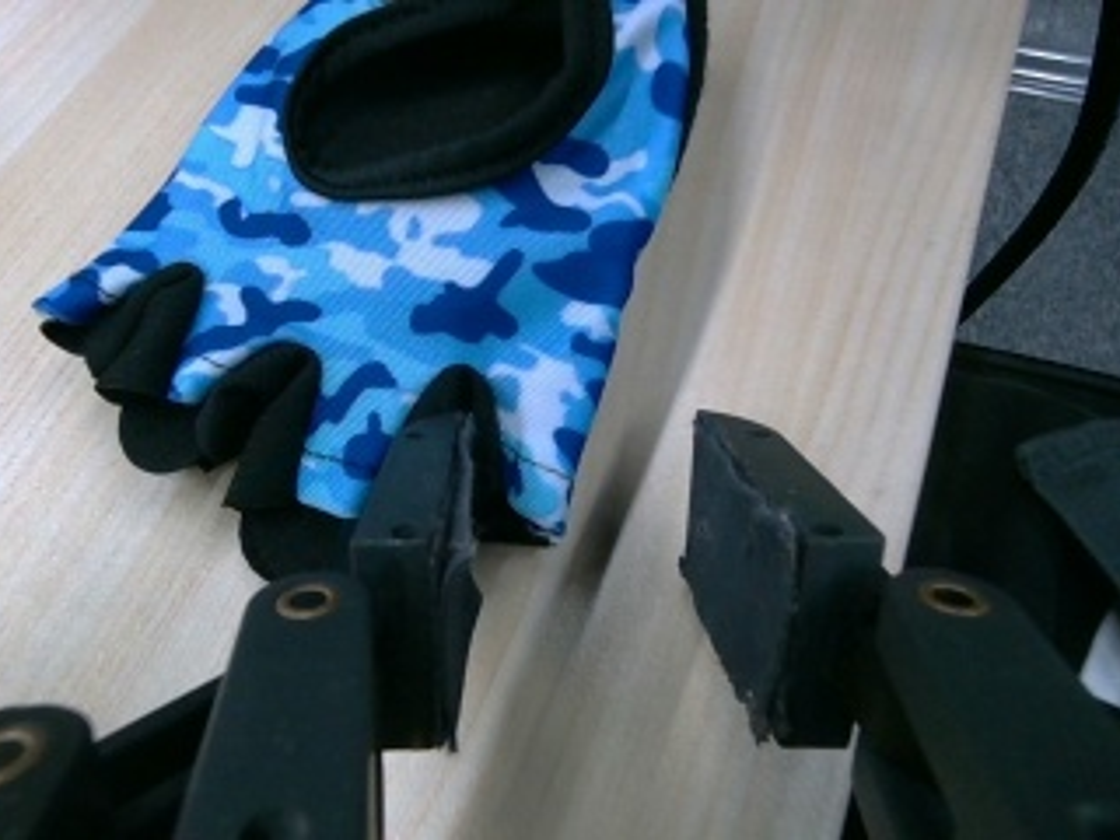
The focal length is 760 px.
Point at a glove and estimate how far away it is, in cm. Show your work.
Pixel: (365, 274)
Edges: (54, 287), (628, 287)
Size in pixels = 628 − 54 = 574 px
Real size ≈ 9.3 cm
Depth = focal length × real size ÷ size in pixels = 760 × 9.3 ÷ 574 = 12.3 cm
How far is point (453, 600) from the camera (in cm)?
7.8
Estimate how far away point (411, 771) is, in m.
0.10
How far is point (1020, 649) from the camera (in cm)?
6.2
